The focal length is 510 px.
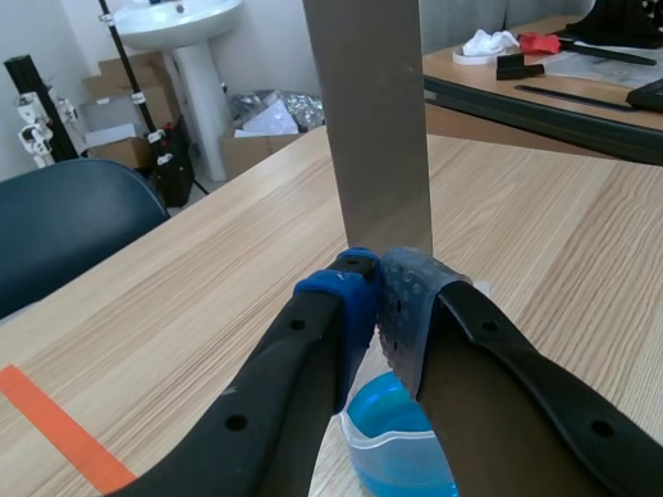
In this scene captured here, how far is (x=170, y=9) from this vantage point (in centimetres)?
214.5

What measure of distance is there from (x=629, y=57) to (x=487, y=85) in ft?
0.700

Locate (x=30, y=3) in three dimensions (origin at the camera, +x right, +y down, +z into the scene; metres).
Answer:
(-1.229, -0.999, 2.086)

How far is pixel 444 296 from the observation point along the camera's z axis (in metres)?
0.100

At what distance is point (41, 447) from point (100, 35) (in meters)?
2.377

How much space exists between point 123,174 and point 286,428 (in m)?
0.594

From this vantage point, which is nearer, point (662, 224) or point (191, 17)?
point (662, 224)

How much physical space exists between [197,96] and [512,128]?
6.406 feet

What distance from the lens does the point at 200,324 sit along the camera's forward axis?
1.388ft

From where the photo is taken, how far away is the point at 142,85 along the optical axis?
90.88 inches

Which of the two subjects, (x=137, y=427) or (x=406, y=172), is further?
(x=137, y=427)

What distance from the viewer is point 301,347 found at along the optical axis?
3.32 inches

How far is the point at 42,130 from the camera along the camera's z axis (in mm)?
1610

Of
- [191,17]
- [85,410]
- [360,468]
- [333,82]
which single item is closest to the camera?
[333,82]

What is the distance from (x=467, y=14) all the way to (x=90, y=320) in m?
0.975

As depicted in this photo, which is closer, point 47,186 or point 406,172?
point 406,172

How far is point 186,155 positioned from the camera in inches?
93.30

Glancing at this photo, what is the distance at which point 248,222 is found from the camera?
555 millimetres

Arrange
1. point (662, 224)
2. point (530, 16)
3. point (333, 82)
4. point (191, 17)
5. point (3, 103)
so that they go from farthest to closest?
point (191, 17) → point (3, 103) → point (530, 16) → point (662, 224) → point (333, 82)

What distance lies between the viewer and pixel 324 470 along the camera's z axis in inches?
11.60

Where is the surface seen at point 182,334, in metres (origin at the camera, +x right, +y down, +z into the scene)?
(-0.124, 0.072, 0.415)

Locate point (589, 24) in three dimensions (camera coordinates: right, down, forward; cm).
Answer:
(44.2, -38.3, 87.8)

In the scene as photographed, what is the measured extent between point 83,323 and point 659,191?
0.557m
